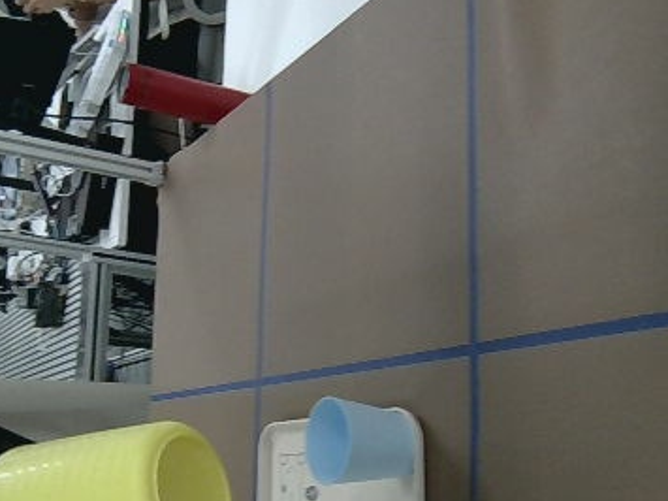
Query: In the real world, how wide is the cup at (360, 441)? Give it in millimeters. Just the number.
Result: 66
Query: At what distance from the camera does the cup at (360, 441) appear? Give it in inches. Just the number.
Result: 28.8
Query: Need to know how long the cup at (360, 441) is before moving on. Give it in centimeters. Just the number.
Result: 9.8
